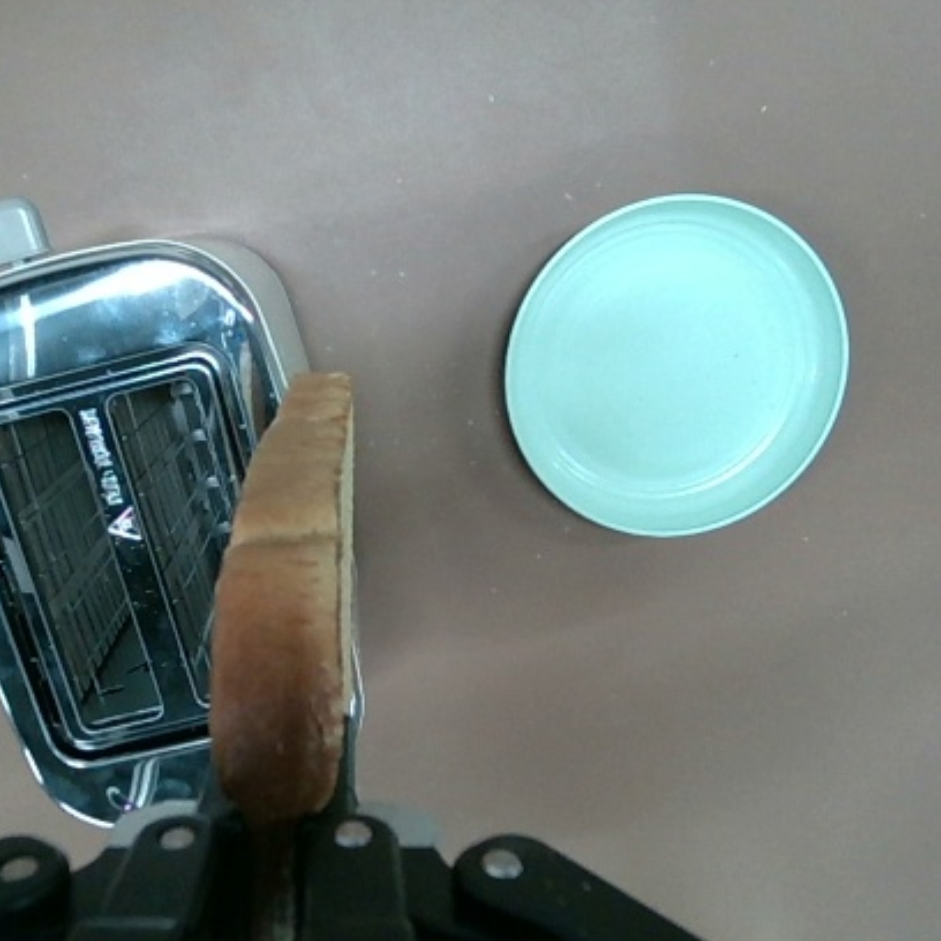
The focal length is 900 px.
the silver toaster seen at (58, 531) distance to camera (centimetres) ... 36.4
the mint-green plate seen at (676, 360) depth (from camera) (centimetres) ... 52.9
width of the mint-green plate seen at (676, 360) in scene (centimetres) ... 19.8
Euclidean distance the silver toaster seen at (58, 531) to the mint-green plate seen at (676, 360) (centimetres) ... 36.4
